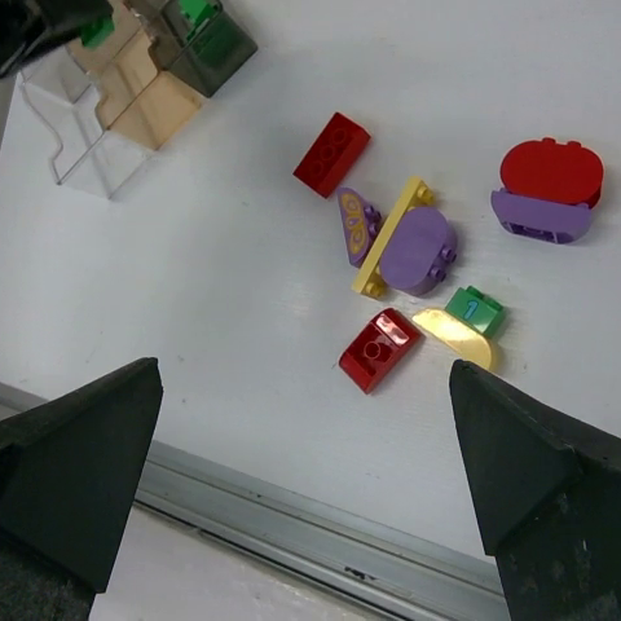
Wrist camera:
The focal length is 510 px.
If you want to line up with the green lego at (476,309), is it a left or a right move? right
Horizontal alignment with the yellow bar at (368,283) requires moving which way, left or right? right
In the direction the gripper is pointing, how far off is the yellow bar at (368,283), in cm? approx. 17.8 centimeters
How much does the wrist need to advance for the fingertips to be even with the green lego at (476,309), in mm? approx. 137 millimeters
